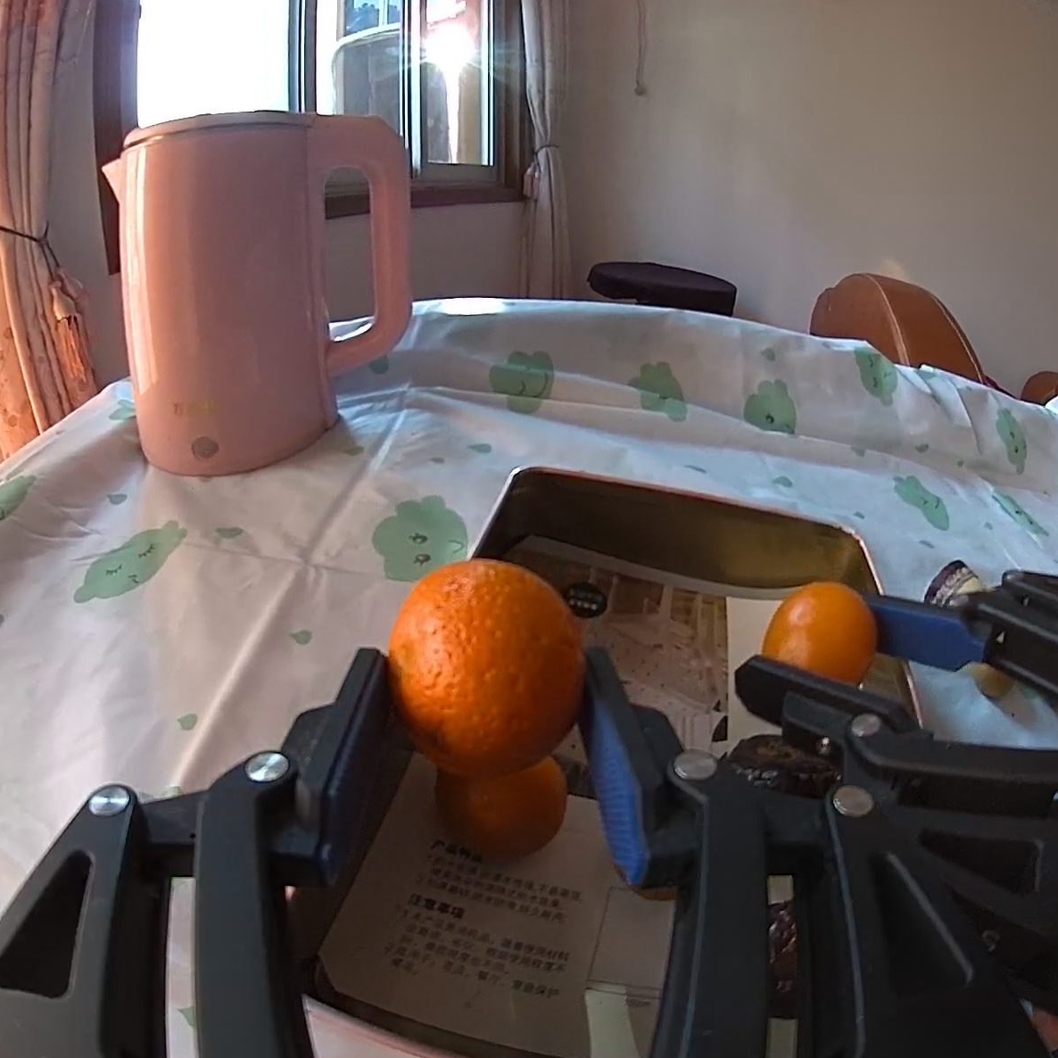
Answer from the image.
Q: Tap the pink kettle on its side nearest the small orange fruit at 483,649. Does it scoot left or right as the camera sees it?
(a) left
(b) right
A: (a)
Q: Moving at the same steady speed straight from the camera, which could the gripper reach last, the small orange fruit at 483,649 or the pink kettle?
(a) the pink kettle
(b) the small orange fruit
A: (a)
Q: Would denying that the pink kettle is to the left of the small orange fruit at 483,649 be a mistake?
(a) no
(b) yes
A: (b)
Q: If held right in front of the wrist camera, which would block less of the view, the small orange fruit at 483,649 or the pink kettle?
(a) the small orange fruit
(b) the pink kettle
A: (a)
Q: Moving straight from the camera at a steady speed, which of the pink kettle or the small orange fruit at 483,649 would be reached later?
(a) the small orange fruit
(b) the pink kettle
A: (b)
